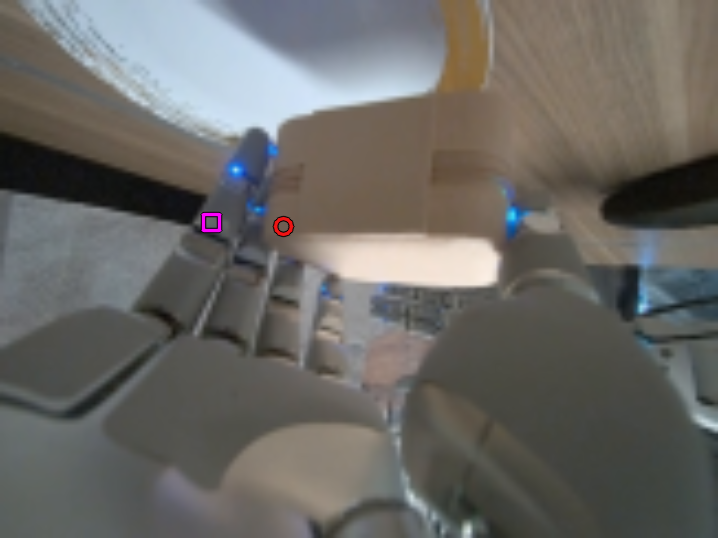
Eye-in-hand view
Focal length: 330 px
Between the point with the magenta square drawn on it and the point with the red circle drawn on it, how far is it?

About 1.0in, straight-line.

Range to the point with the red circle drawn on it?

It's about 4.8in away.

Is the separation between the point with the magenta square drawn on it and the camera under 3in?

No.

